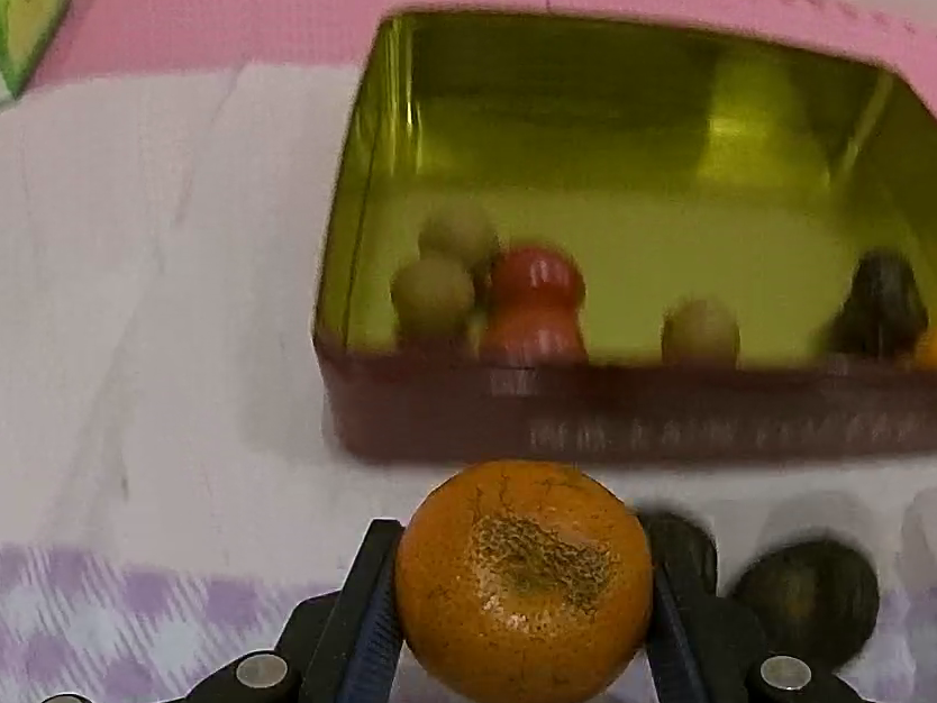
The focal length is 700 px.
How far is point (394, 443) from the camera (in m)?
0.178
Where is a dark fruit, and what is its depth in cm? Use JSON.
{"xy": [812, 594], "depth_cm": 15.2}
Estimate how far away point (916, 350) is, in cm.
21.1
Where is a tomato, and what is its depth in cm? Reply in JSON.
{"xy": [531, 275], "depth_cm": 20.3}
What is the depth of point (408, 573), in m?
0.101
